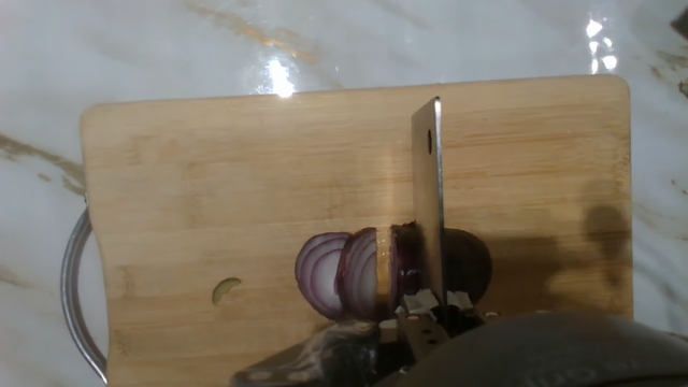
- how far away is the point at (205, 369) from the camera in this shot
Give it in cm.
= 30.6
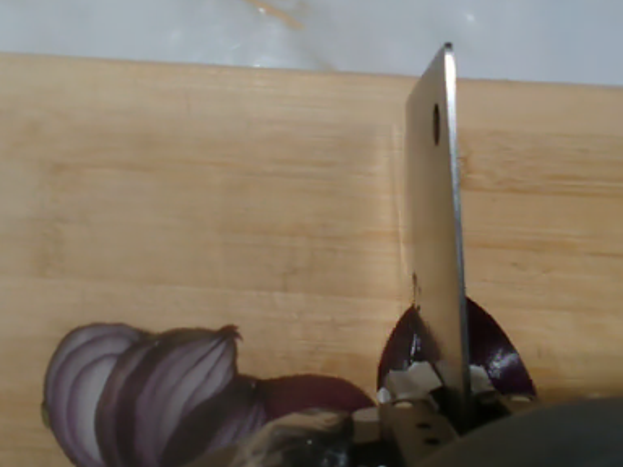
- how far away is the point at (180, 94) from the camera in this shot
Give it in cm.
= 25.7
